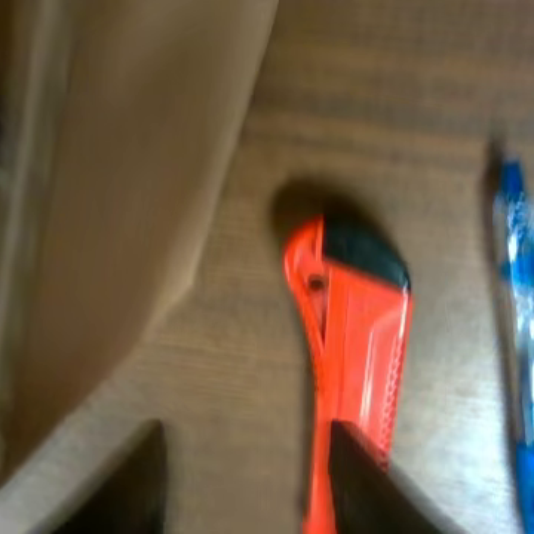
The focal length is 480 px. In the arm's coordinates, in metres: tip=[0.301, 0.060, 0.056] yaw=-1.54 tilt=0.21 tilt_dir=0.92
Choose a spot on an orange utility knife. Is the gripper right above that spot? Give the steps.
Orange utility knife: at (346, 272)
Going straight down, the gripper lands at: (286, 309)
Offset right in the picture ≈ 0.018 m
Offset up in the picture ≈ 0.018 m
Picture right, in the arm's axes = (cos(yaw), sin(yaw)) = (cos(-1.54), sin(-1.54)) = (0.031, -1.000)
Picture up, in the arm's axes = (-sin(yaw), cos(yaw)) = (1.000, 0.031)
Move = offset right × picture right + offset up × picture up = 0.018 × (0.031, -1.000) + 0.018 × (1.000, 0.031) = (0.019, -0.017) m
New position = tip + move = (0.301, 0.060) + (0.019, -0.017) = (0.320, 0.043) m
Length of the move = √(0.019² + (-0.017)²) = 0.025 m
Lined up (within 0.02 m)? 0.025 ≥ 0.02, so no
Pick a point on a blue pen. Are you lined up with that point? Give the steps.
Blue pen: at (530, 252)
Going straight down, the gripper lands at: (286, 309)
Offset right in the picture ≈ 0.069 m
Offset up in the picture ≈ 0.025 m
Picture right, in the arm's axes = (cos(yaw), sin(yaw)) = (cos(-1.54), sin(-1.54)) = (0.031, -1.000)
Picture up, in the arm's axes = (-sin(yaw), cos(yaw)) = (1.000, 0.031)
Move = offset right × picture right + offset up × picture up = 0.069 × (0.031, -1.000) + 0.025 × (1.000, 0.031) = (0.027, -0.068) m
New position = tip + move = (0.301, 0.060) + (0.027, -0.068) = (0.328, -0.008) m
Length of the move = √(0.027² + (-0.068)²) = 0.073 m
Lined up (within 0.02 m)? 0.073 ≥ 0.02, so no
